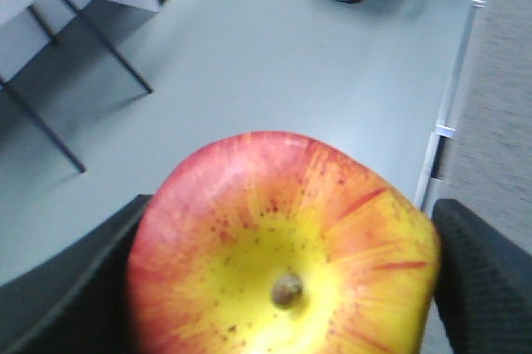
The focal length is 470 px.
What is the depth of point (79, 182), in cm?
141.0
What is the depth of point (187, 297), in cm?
8.9
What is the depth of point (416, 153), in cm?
139.3
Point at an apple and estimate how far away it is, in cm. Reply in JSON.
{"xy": [275, 247], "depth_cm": 9.4}
